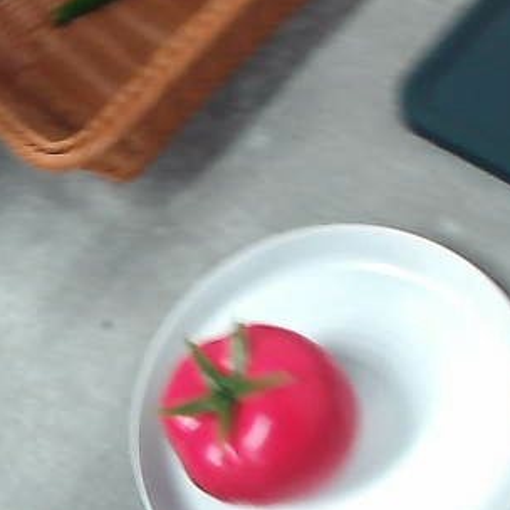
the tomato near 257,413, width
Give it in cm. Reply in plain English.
Somewhere near 7.8 centimeters.
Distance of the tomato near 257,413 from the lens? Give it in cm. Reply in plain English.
Approximately 29.3 centimeters.
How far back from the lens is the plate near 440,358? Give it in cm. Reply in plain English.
The camera is 34.1 centimeters from the plate near 440,358.
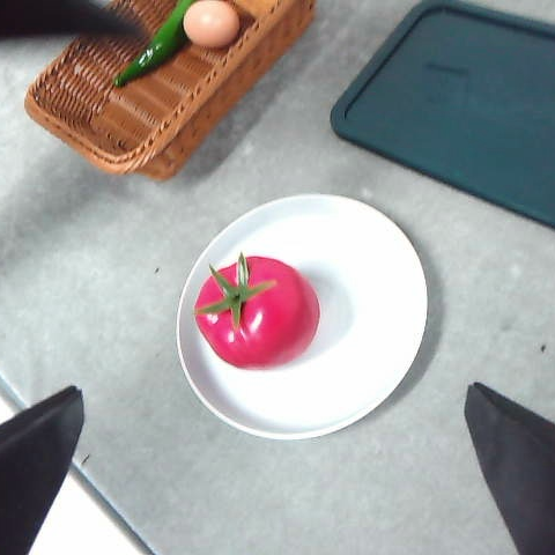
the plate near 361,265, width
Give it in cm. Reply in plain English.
Somewhere near 18.4 centimeters.
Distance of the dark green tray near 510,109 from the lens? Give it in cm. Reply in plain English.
Approximately 40.1 centimeters.
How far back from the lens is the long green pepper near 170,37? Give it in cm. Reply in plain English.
The camera is 52.3 centimeters from the long green pepper near 170,37.
